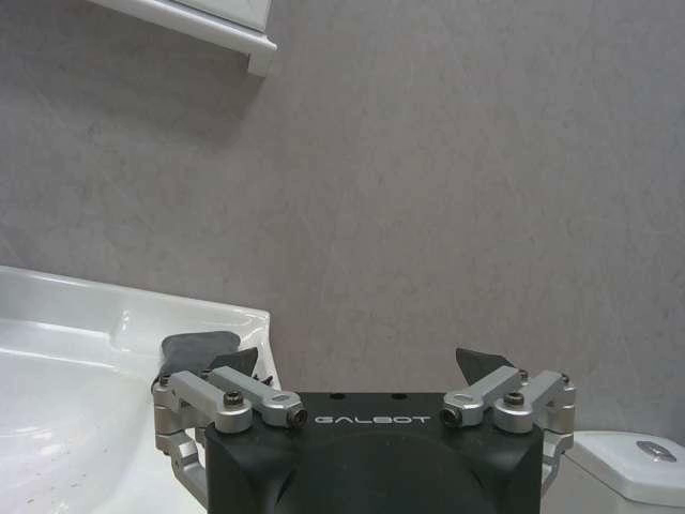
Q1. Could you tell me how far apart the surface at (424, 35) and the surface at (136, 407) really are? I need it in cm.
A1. approximately 69.9 cm

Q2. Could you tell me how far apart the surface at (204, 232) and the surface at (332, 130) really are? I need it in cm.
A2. approximately 26.3 cm

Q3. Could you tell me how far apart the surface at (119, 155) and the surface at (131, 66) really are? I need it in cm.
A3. approximately 12.7 cm

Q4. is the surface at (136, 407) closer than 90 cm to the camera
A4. yes

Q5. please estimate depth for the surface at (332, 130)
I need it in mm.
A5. approximately 676 mm

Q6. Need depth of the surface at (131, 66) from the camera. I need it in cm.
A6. approximately 58.8 cm

